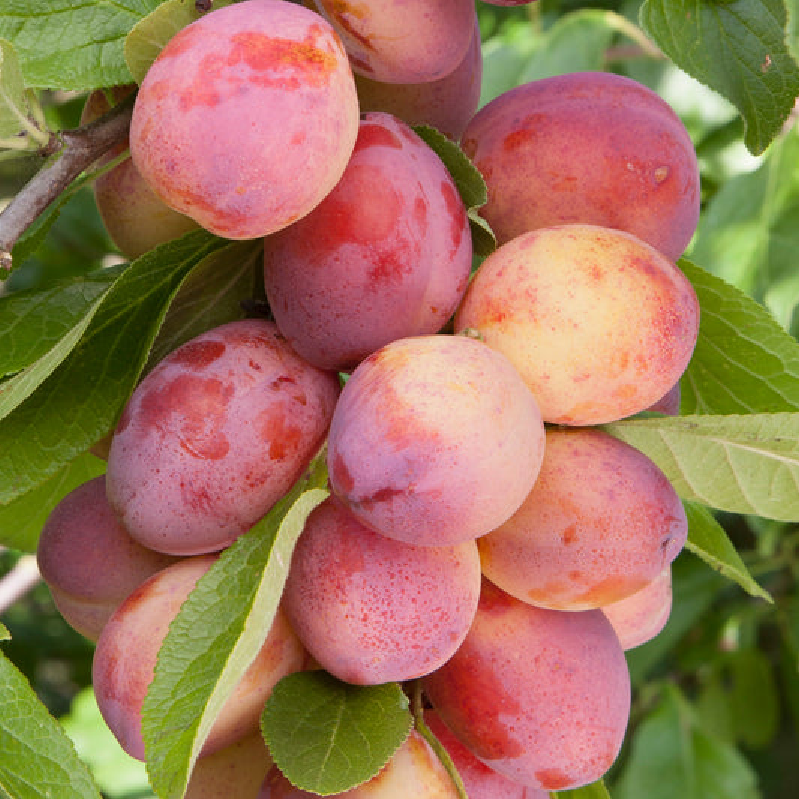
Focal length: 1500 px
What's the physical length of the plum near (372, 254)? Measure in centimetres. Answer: Around 4.7 cm.
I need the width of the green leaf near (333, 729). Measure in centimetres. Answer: Around 2.9 cm.
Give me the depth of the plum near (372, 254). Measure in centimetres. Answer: Around 29.0 cm.
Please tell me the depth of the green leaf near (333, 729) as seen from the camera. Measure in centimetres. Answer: Around 29.7 cm.
